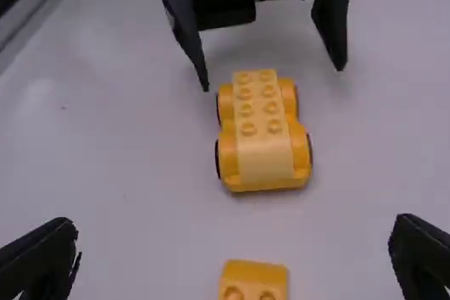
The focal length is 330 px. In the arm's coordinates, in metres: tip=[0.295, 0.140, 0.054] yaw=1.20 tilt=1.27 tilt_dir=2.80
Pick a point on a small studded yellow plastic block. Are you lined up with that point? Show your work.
Small studded yellow plastic block: pixel (252, 286)
Where the gripper would land if lowered straight down: below the picture
Offset right in the picture ≈ -0.001 m
Offset up in the picture ≈ 0.013 m
Picture right, in the arm's axes = (cos(yaw), sin(yaw)) = (cos(1.20), sin(1.20)) = (0.362, 0.932)
Picture up, in the arm's axes = (-sin(yaw), cos(yaw)) = (-0.932, 0.362)
Move = offset right * picture right + offset up * picture up = -0.001 * (0.362, 0.932) + 0.013 * (-0.932, 0.362) = (-0.012, 0.004) m
Goal = tip + move = (0.295, 0.140) + (-0.012, 0.004) = (0.283, 0.144) m
Length of the move = sqrt((-0.012)^2 + 0.004^2) = 0.013 m
Lined up (within 0.02 m)? 0.013 < 0.02, so yes
